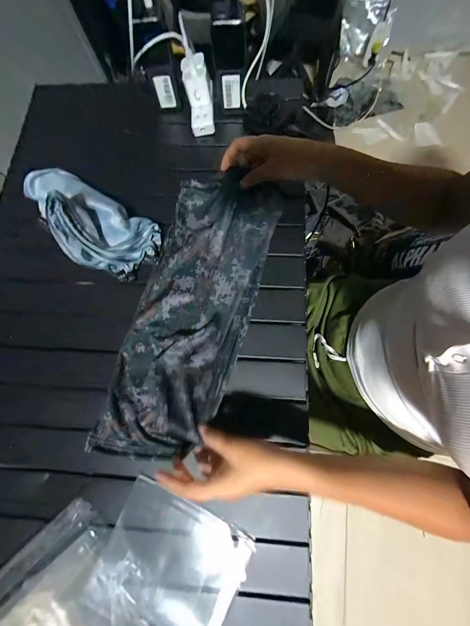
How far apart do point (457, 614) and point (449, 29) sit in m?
2.038

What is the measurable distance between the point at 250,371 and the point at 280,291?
0.138 metres

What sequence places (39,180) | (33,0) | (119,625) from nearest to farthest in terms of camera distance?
(119,625), (39,180), (33,0)

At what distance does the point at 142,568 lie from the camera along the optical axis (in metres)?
0.305

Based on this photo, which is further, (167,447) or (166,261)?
(166,261)

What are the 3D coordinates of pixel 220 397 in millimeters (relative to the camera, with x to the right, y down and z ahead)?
(-19, 115, 311)

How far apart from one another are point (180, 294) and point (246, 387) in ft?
0.598

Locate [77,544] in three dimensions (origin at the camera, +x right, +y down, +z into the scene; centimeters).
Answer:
(-20.7, 30.6, 30.1)

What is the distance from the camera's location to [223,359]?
34.0 centimetres

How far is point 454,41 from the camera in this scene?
0.965 metres

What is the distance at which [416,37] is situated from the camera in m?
1.006

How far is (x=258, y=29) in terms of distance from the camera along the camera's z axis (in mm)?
722

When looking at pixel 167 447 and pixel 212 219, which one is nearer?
pixel 167 447

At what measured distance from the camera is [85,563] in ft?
0.971

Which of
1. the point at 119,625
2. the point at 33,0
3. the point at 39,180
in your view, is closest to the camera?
the point at 119,625

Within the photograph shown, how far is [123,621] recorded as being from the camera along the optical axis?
0.930ft

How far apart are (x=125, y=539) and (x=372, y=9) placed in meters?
1.792

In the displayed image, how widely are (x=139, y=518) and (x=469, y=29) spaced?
190.5 cm

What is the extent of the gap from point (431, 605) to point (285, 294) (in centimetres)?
105.3

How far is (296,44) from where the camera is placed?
0.963 metres

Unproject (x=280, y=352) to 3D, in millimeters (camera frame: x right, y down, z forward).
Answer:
(71, 61, 355)

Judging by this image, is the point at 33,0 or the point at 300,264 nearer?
the point at 300,264

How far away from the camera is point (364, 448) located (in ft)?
1.234
